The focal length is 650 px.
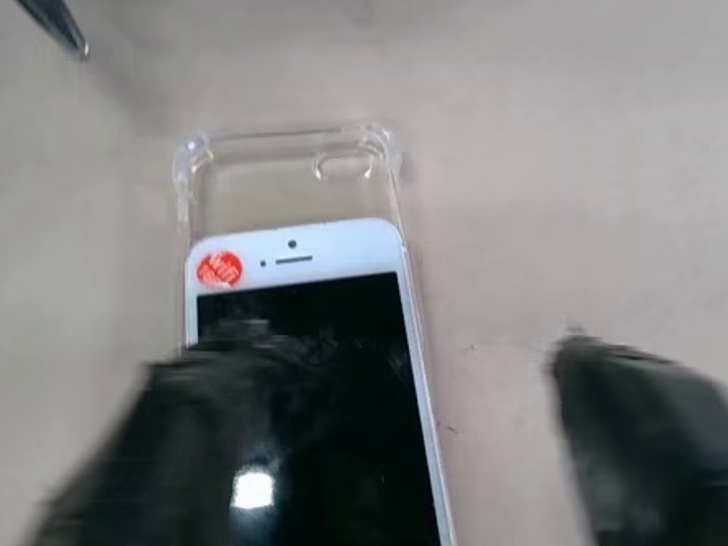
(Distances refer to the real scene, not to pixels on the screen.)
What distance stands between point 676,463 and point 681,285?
0.390 feet

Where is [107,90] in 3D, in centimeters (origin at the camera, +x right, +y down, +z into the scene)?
(-7.2, -5.1, 18.1)

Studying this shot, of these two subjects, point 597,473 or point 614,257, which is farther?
point 614,257

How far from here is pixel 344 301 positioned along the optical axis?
0.155m

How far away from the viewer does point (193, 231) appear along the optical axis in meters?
0.169

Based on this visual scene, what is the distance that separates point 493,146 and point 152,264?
0.099 meters

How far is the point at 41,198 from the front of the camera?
169mm

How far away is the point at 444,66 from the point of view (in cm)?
19.4

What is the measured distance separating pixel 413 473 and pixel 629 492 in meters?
0.069

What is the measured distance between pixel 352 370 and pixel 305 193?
2.12 inches

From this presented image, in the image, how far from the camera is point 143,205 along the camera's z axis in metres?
0.171

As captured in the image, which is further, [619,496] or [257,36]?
[257,36]

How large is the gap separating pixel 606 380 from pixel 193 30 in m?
0.159

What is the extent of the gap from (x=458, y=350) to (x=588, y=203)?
57 millimetres

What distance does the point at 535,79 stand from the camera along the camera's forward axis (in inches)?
7.65

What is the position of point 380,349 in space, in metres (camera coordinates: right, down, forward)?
(0.004, 0.018, 0.151)

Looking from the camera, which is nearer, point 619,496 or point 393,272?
point 619,496

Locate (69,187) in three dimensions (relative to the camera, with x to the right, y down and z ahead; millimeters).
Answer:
(-79, -23, 170)

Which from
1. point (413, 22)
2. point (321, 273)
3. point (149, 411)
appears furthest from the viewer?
point (413, 22)

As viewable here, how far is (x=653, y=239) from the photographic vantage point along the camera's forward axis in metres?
0.178

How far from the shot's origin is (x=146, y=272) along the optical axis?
164 mm

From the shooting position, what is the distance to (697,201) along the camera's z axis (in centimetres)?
18.3

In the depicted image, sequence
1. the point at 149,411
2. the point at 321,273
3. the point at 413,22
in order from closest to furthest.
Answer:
the point at 149,411 < the point at 321,273 < the point at 413,22
